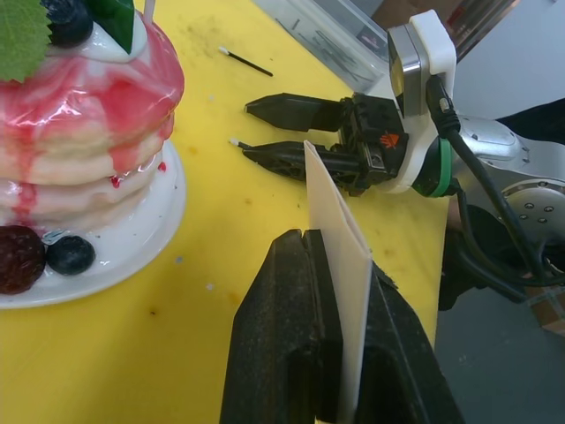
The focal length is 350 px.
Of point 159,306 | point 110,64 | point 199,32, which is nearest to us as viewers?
point 110,64

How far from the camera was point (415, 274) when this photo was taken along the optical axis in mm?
240

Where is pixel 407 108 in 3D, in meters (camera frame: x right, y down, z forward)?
(0.071, -0.057, 0.197)

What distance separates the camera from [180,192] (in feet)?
0.520

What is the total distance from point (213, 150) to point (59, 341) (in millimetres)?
125

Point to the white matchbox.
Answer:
(340, 266)

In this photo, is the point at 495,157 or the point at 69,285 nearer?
the point at 69,285

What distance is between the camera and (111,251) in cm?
12.3

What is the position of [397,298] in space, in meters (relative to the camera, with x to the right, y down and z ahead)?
(0.023, 0.018, 0.069)

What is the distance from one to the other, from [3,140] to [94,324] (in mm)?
67

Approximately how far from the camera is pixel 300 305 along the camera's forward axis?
6.2 centimetres

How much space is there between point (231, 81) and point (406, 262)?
18.4 centimetres

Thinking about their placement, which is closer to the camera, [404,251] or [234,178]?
[234,178]

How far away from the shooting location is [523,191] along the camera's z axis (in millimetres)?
236

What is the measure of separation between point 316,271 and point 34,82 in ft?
0.262

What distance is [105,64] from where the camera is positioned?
9.6 centimetres

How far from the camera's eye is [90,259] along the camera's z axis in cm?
11.4

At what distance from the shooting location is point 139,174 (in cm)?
12.5
